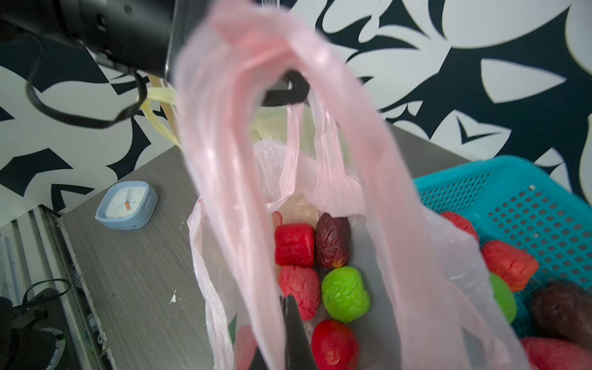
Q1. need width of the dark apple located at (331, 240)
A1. It measures about 4.8 cm.

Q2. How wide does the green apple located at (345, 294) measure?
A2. Best guess: 5.4 cm.

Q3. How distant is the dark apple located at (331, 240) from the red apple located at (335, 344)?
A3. I get 10.6 cm.

